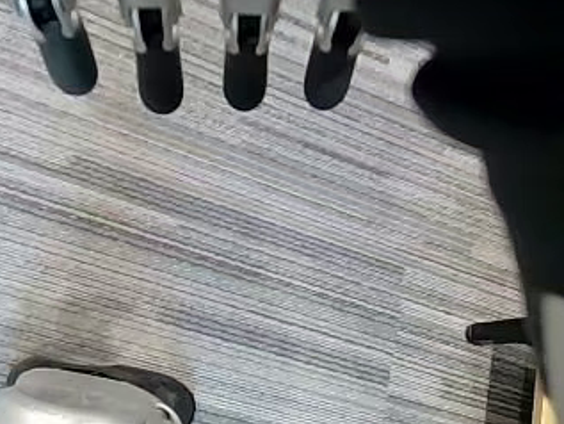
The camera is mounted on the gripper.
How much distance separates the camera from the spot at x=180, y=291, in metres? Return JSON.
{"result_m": 0.637}
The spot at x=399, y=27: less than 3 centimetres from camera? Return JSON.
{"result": false}
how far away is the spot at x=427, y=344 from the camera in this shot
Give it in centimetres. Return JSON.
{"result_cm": 74.7}
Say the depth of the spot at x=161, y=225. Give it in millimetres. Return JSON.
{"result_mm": 652}
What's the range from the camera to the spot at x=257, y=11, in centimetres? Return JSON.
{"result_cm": 16.1}
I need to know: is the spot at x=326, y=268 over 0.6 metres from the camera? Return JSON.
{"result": true}
